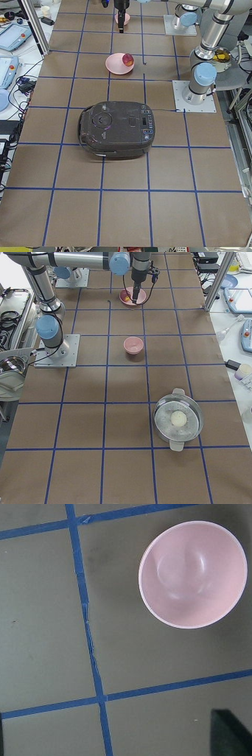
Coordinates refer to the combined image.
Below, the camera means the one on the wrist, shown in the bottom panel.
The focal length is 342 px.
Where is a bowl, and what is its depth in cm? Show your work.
Location: (193, 574)
Edges: (193, 521), (193, 628)
Size in pixels = 628 − 521 = 107 px
Actual size ≈ 12.0 cm
Depth = focal length × actual size / size in pixels = 342 × 12.0 / 107 = 38.4 cm
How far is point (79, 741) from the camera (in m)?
0.480
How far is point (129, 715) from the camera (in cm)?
47.3
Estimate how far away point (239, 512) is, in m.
0.412
